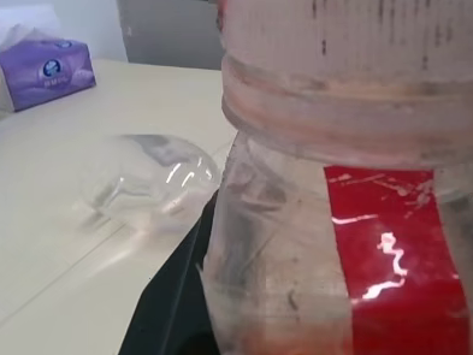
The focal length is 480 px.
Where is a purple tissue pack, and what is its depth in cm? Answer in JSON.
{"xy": [41, 71], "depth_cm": 62.2}
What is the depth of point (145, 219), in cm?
34.4
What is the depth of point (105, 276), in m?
0.301
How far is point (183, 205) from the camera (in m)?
0.332
